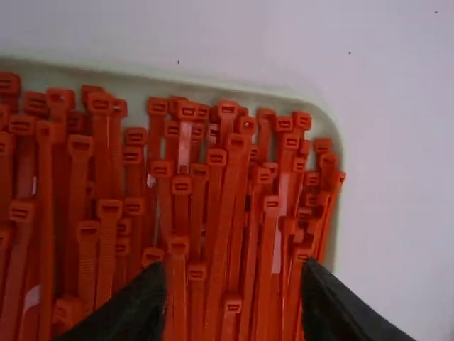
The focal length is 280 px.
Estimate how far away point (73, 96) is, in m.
0.114
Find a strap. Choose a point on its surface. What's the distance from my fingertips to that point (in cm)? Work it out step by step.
Where the fingertips would meet: at (234, 273), depth ≈ 9.5 cm
Strap: at (89, 229), depth ≈ 11.6 cm
Ahead = object depth - fingertip depth = 11.6 - 9.5 = 2.1 cm
Right of the fingertips ≈ -6.1 cm
Down from the fingertips ≈ -1.1 cm
Total distance = sqrt(ahead^2 + right^2 + down^2) = sqrt(2.1^2 + (-6.1)^2 + (-1.1)^2) = 6.5 cm
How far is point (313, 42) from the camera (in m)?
0.165
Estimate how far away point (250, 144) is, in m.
0.137
